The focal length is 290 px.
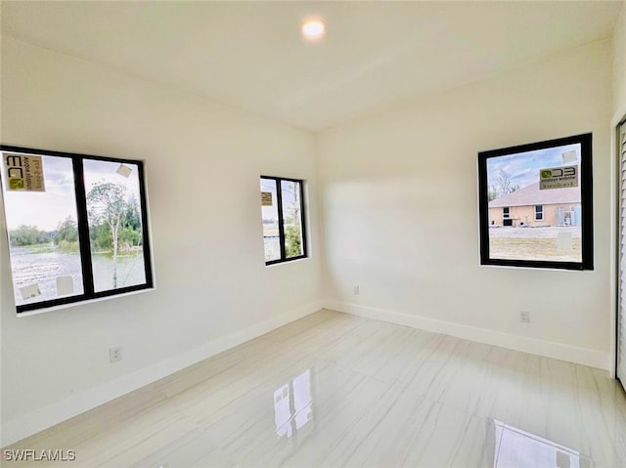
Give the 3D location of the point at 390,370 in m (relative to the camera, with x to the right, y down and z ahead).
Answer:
(0.72, 1.27, 2.68)

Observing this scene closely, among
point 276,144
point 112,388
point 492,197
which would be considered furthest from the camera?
point 276,144

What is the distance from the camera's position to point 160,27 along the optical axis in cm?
199

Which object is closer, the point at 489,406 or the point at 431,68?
the point at 489,406

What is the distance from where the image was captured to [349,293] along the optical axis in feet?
14.0

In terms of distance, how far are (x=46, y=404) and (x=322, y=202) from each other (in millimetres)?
3619

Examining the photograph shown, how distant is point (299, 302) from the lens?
13.9 feet

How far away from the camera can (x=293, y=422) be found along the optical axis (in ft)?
6.73

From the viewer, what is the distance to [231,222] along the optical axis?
335 cm

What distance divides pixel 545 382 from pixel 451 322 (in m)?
1.04

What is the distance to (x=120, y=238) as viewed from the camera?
8.44 feet

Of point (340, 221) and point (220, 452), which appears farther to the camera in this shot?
point (340, 221)

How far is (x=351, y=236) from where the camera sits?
164 inches

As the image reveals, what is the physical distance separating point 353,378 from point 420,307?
1.45 metres

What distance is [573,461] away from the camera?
1.63 metres

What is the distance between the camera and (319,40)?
7.22ft

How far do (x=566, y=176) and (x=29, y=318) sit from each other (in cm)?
453

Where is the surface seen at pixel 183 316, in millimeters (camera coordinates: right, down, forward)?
(-1307, 829, 2914)

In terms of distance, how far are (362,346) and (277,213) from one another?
6.64ft

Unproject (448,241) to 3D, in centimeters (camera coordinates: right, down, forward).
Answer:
(156, 9, 332)

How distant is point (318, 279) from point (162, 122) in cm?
295

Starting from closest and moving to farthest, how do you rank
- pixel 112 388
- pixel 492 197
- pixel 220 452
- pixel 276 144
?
pixel 220 452, pixel 112 388, pixel 492 197, pixel 276 144

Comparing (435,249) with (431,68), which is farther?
(435,249)
